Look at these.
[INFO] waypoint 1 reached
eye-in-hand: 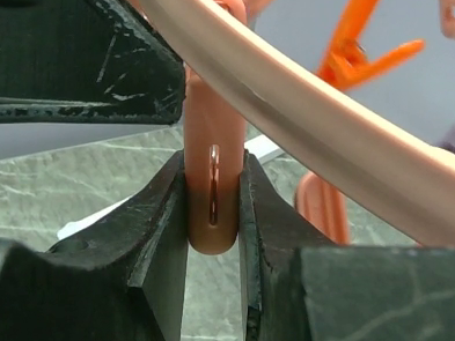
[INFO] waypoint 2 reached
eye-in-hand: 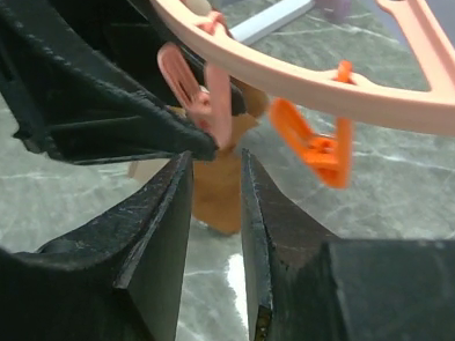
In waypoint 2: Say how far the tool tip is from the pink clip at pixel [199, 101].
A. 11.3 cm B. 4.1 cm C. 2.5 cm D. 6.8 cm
D.
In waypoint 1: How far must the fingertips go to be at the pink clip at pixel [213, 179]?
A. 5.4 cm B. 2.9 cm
B.
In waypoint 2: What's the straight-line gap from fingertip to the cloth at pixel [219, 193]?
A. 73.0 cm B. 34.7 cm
B.
